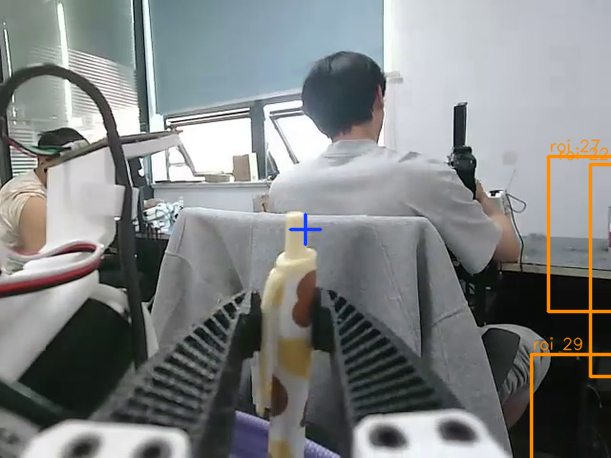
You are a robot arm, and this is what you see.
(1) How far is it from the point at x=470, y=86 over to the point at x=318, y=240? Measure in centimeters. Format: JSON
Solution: {"value_cm": 142}
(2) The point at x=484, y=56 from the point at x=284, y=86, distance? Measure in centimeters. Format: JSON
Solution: {"value_cm": 102}
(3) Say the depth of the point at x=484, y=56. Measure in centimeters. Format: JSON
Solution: {"value_cm": 167}
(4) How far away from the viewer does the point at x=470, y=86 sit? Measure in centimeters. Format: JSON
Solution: {"value_cm": 171}
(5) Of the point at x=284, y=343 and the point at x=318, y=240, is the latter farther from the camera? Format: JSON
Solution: {"value": true}
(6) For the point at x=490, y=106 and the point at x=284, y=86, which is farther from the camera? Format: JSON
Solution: {"value": "point at x=284, y=86"}
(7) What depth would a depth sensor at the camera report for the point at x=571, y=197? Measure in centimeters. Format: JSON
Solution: {"value_cm": 155}
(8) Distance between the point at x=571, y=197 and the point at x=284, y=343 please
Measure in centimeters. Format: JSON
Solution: {"value_cm": 171}
